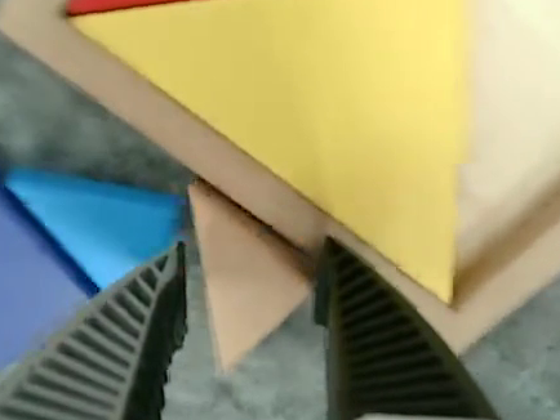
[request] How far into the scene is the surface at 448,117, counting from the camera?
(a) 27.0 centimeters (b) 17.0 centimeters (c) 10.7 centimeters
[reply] c
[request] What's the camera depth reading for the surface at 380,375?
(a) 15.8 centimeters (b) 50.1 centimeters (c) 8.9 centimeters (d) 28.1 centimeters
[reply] c
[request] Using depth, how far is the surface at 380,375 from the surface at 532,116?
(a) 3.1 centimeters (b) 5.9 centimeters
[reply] b
